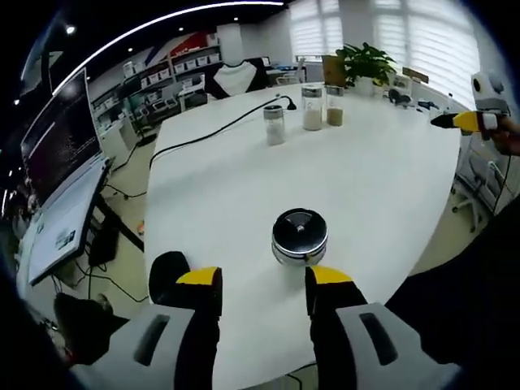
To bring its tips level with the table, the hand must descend 8 cm.
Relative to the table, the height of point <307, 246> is 6 cm.
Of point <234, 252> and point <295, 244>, point <295, 244> is higher.
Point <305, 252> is 6 cm above the table.
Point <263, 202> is 0 cm above the table.
